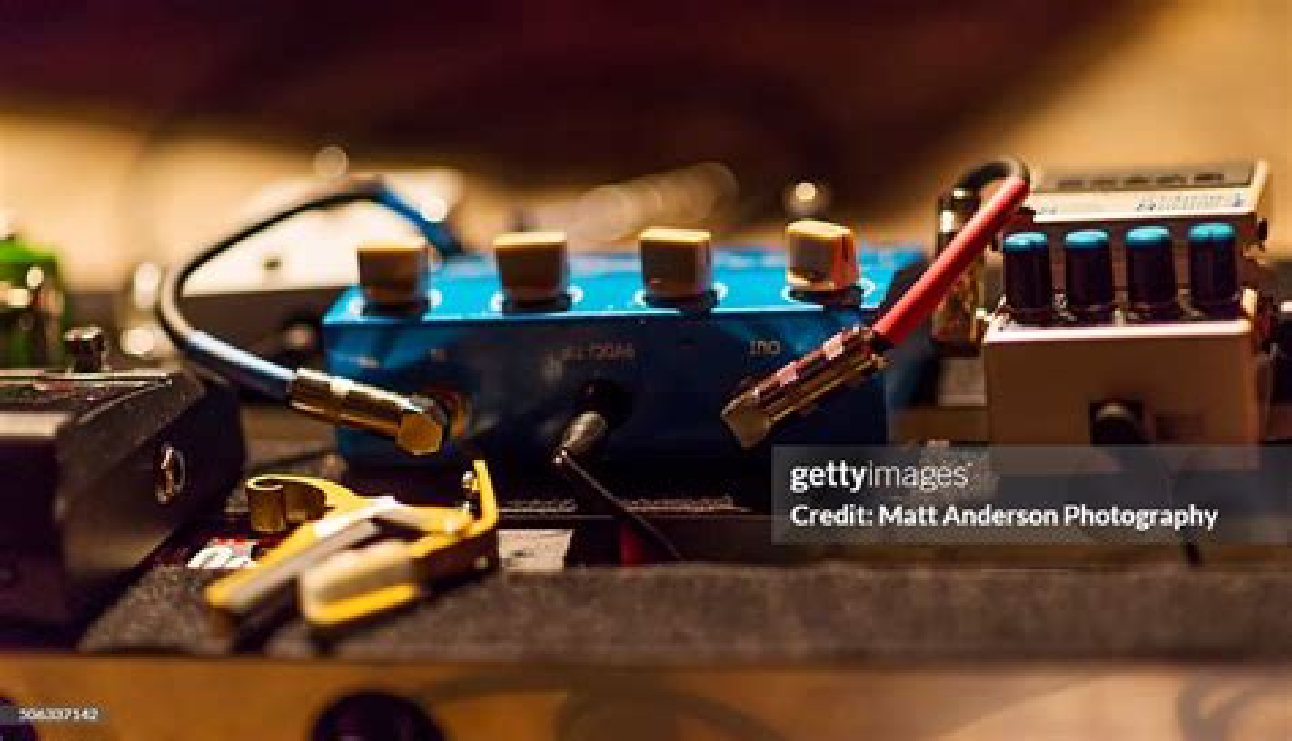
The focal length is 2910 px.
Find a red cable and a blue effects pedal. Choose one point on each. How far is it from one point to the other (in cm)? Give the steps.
Red cable: at (952, 262), depth ≈ 68.1 cm
Blue effects pedal: at (614, 350), depth ≈ 72.2 cm
Offset in the image plane ≈ 8.2 cm
Depth offset = 72.2 − 68.1 = 4.1 cm
Straight-line distance = √(offset in the image plane² + depth offset²) = √(8.2² + 4.1²) = 9.2 cm
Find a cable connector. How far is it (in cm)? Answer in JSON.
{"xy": [372, 410], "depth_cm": 71.0}
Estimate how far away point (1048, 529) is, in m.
0.679
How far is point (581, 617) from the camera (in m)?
0.641
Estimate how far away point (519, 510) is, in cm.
71.7
